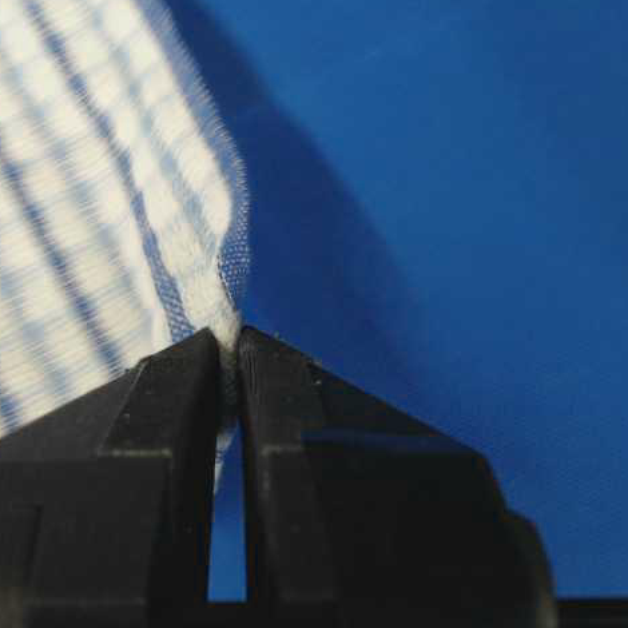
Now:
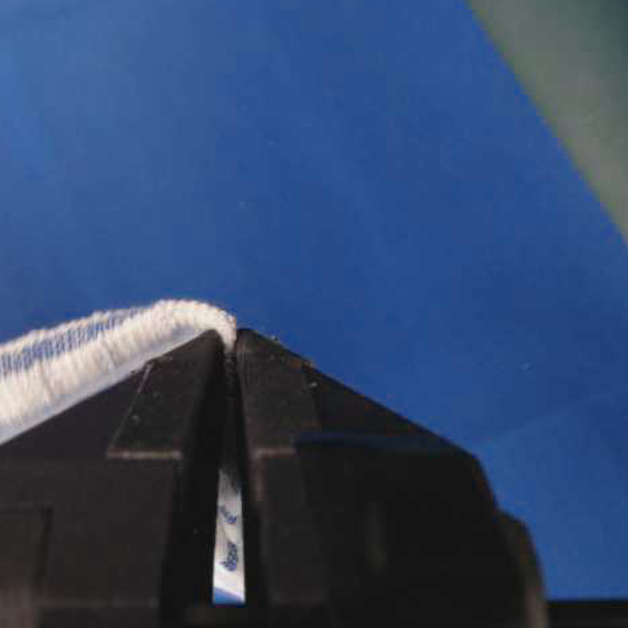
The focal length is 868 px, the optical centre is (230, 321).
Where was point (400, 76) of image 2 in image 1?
out of view
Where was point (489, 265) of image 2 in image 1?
out of view
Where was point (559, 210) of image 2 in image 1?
out of view
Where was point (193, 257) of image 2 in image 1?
out of view
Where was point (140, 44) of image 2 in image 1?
out of view
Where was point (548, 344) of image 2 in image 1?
out of view
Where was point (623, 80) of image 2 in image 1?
out of view
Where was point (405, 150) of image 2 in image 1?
out of view
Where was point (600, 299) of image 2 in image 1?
out of view
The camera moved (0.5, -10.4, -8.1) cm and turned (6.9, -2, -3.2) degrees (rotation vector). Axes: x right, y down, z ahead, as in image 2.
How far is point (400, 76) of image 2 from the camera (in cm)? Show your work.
Match in image 1: out of view, so can't triangulate
Depth by eye ≈ 39.3 cm
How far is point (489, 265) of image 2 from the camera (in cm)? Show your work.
Match in image 1: out of view, so can't triangulate
Depth by eye ≈ 35.0 cm
